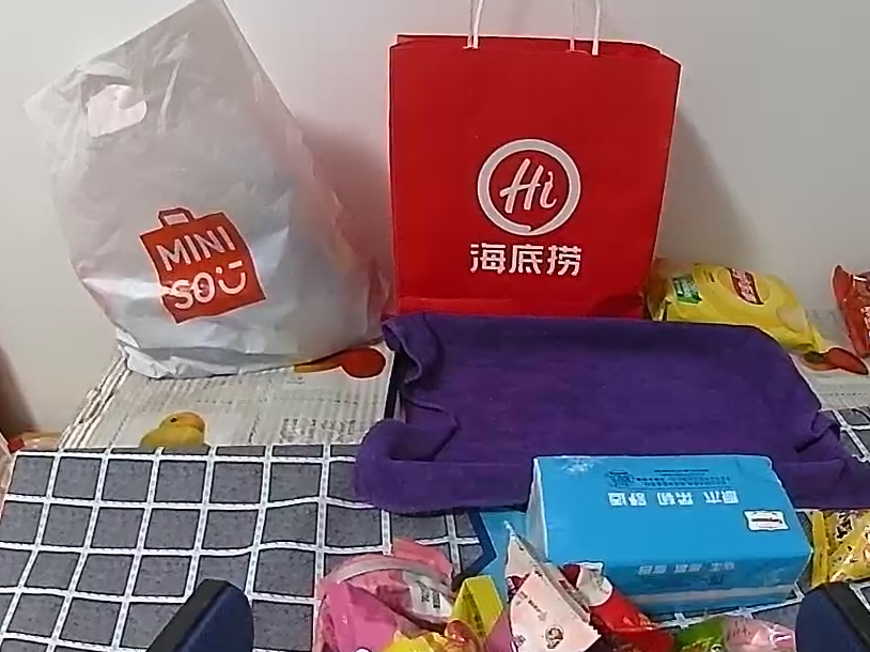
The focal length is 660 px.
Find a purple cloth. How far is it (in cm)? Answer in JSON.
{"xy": [493, 397], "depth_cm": 52.8}
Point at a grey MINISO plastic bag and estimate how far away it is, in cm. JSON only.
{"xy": [202, 228], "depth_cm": 44.9}
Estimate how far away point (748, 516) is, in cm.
35.6
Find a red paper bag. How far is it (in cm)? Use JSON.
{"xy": [528, 151], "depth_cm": 49.3}
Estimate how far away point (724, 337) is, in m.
0.584
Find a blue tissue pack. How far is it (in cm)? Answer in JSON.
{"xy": [700, 532], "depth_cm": 34.7}
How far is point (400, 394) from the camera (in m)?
0.503
